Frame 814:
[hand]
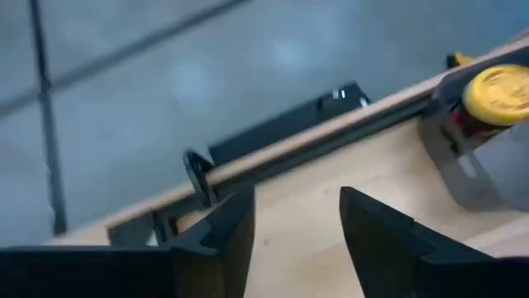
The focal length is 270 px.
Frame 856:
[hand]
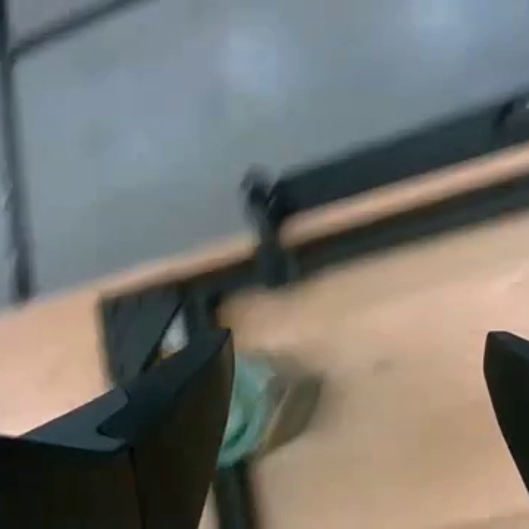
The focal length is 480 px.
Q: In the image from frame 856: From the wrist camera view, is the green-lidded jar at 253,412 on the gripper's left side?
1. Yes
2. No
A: 1
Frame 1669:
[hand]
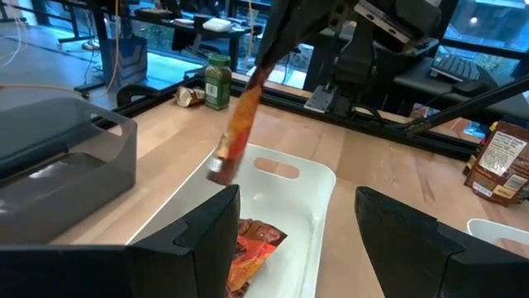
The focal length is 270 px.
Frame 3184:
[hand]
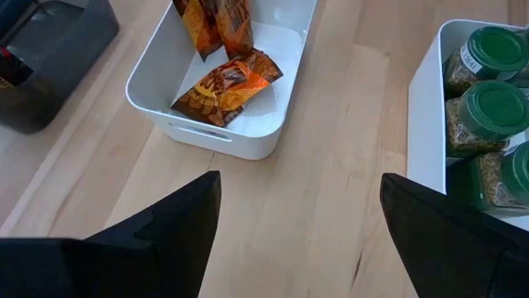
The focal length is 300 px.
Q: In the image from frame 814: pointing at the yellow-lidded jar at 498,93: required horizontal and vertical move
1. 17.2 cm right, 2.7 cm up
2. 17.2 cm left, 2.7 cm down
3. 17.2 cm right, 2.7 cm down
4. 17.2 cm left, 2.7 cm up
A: 1
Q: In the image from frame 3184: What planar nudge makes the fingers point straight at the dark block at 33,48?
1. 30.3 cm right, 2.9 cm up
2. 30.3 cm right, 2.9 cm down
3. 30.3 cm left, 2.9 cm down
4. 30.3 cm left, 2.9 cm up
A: 4
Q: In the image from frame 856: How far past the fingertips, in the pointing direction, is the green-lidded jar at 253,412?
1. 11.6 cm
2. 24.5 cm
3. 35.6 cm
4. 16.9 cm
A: 1
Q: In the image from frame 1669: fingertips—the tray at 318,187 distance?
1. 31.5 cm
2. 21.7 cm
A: 2
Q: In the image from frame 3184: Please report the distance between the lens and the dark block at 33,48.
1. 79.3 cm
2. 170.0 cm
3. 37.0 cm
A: 3
